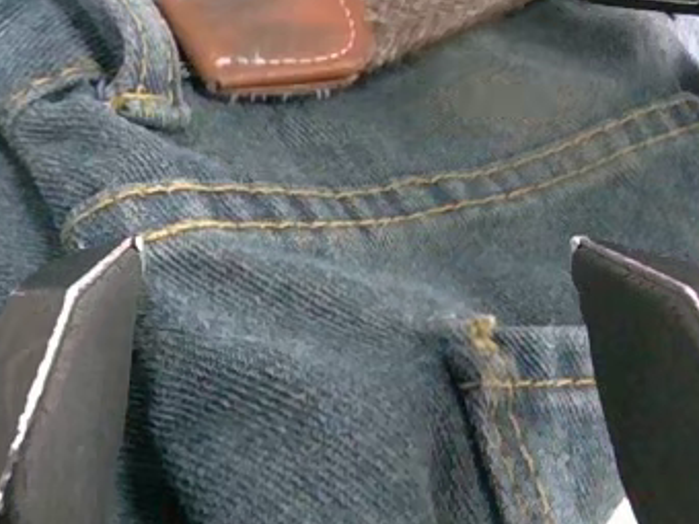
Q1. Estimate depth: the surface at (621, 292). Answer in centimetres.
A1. about 9.0 centimetres

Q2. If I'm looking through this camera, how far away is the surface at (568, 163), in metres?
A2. about 0.164 metres

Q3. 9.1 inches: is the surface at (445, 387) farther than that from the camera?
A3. nope

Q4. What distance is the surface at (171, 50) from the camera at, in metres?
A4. about 0.129 metres

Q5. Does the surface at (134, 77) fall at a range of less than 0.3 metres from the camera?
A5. yep

